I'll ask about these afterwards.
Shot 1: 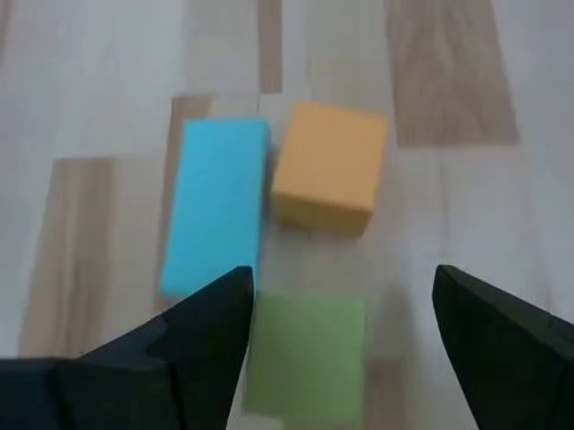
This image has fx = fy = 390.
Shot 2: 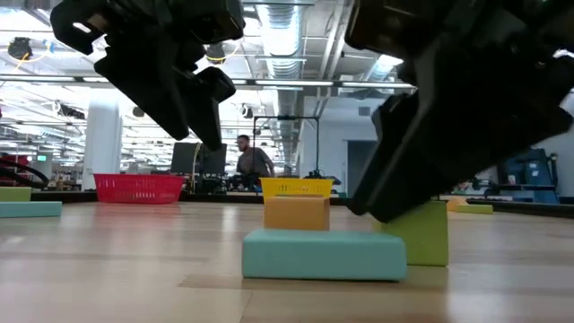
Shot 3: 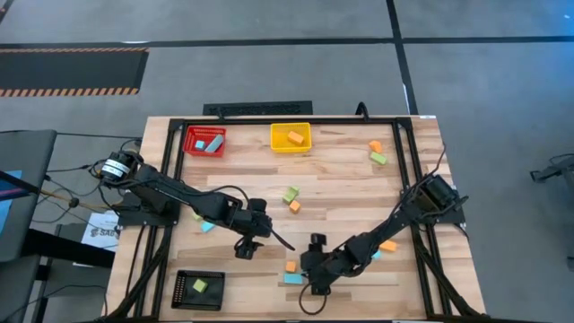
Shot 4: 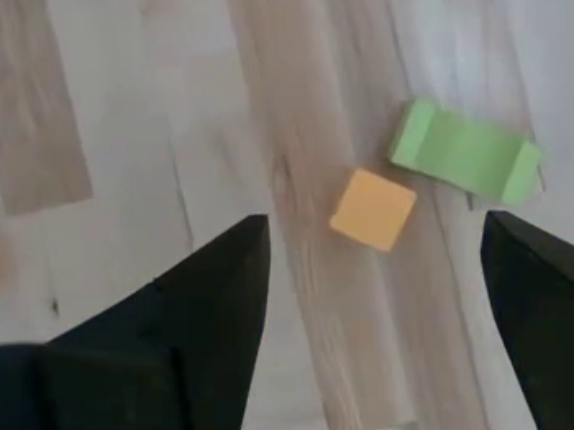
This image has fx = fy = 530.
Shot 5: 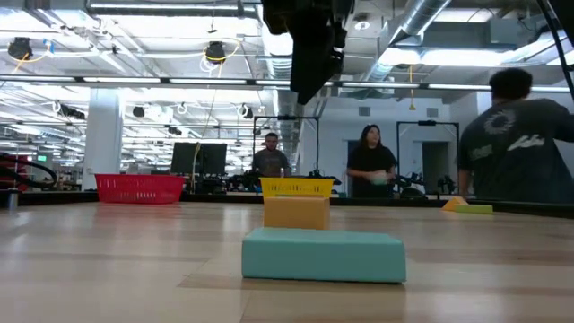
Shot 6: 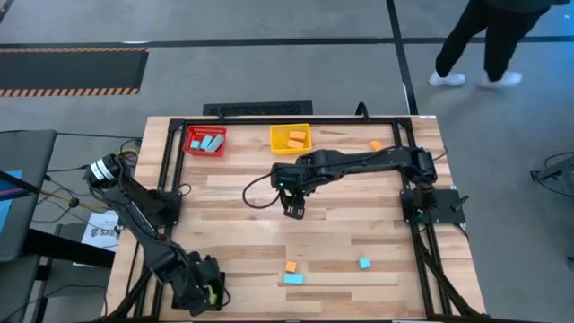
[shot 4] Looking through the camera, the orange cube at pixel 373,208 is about 9 inches away.
